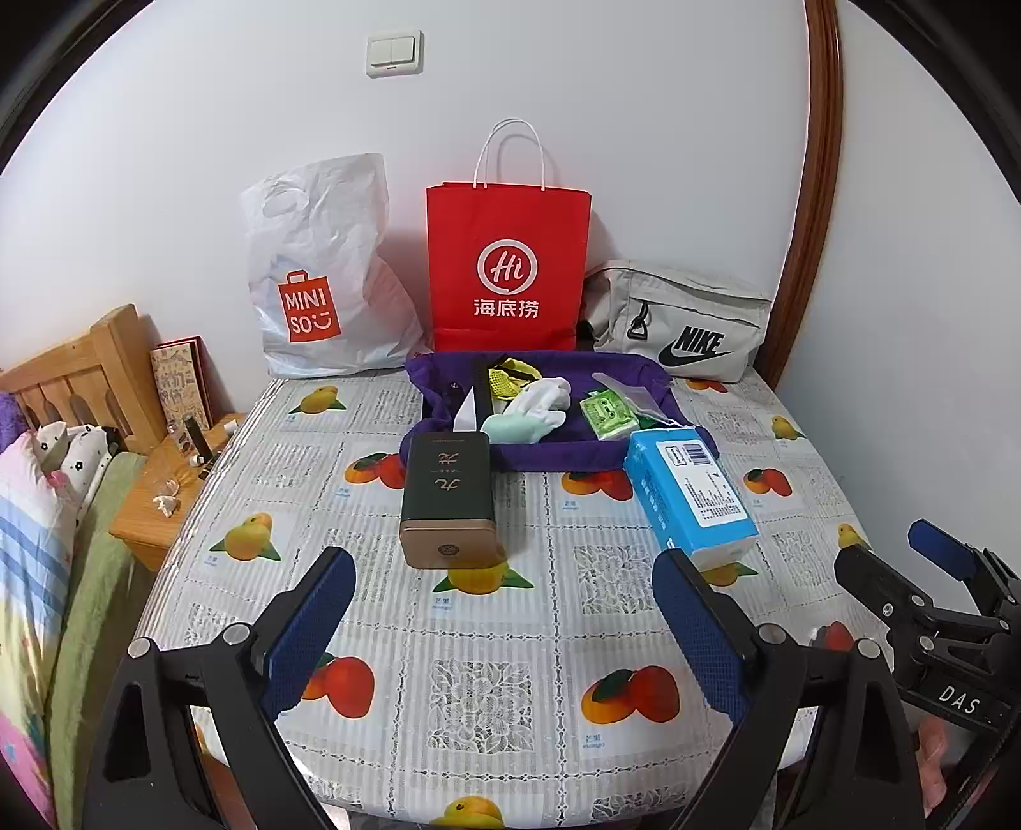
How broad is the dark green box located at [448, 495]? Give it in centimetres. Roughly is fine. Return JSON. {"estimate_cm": 8}
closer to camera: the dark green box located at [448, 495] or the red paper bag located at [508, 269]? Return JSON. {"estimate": "dark green box"}
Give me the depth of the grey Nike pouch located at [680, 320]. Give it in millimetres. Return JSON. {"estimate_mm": 555}
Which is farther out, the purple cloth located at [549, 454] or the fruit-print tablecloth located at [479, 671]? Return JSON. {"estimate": "purple cloth"}
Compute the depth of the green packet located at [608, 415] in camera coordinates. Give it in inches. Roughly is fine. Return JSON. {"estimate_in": 19}
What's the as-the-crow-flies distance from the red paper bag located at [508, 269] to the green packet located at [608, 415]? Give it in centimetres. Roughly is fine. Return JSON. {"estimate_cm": 25}
